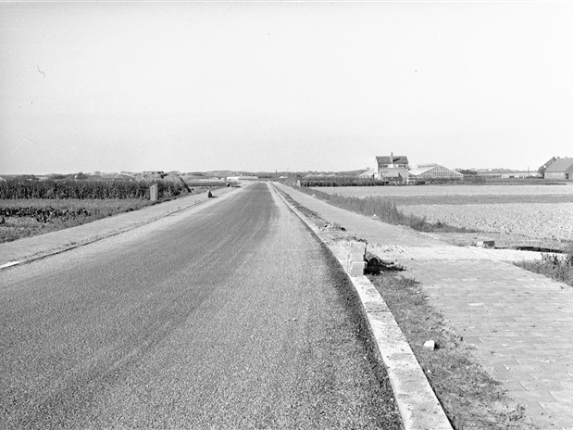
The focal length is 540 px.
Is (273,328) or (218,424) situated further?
(273,328)

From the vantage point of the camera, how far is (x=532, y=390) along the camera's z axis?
12.8 ft

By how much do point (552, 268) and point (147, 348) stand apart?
6.89 metres

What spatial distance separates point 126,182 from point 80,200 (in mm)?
8580

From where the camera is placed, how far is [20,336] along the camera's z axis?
17.9 ft

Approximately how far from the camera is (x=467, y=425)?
336 cm

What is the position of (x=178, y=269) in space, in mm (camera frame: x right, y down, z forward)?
(-1889, 945, 9499)

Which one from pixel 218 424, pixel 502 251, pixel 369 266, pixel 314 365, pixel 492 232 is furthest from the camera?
pixel 492 232

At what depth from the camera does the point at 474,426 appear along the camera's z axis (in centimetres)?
335

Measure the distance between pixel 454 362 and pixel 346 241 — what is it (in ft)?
23.9

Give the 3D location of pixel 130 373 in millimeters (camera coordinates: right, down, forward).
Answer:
(-1242, 1261, 4353)

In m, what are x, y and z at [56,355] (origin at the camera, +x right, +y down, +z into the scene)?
(-2.04, 1.24, 4.83)

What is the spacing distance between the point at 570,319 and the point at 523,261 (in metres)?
4.33

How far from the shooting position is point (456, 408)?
361 centimetres

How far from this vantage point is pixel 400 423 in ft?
11.3

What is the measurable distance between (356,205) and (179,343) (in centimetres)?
2535

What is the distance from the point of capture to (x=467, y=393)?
3.84m

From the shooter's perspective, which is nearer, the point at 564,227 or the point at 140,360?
the point at 140,360

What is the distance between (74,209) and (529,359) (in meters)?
29.6

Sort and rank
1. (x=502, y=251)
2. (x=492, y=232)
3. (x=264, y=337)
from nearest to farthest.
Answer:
(x=264, y=337), (x=502, y=251), (x=492, y=232)

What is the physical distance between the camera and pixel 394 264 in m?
9.56

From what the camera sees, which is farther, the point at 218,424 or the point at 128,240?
the point at 128,240

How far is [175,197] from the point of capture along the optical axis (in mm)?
45072
